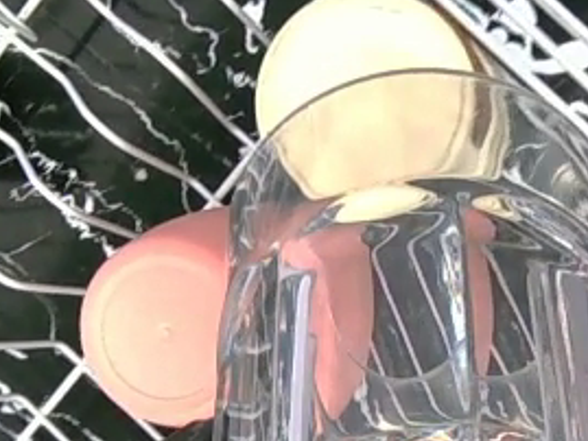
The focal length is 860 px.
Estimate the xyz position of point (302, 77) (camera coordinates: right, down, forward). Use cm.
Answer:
(0.3, -4.0, 25.2)

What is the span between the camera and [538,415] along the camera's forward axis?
0.349 feet

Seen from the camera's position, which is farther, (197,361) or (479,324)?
(197,361)

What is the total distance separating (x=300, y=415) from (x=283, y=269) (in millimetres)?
27

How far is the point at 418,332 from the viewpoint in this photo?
115 mm

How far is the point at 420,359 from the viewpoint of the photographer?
11.2 centimetres

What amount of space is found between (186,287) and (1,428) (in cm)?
21.9

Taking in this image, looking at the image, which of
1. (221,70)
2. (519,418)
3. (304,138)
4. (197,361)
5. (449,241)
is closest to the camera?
(519,418)

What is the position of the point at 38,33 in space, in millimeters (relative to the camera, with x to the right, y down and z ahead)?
(-107, -78, 404)

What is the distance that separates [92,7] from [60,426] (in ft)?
0.607

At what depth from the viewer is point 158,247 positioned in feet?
0.798

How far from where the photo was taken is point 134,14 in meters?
0.390

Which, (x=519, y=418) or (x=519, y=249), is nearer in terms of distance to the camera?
(x=519, y=418)

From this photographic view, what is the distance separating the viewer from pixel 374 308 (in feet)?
0.393

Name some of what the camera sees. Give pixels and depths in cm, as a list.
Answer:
- cream cup (379, 81): 15.7 cm
- pink tumbler (165, 332): 24.1 cm

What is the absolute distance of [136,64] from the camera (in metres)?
0.390

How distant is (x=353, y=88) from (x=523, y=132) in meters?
0.032

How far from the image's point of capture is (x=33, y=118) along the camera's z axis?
40.6 cm
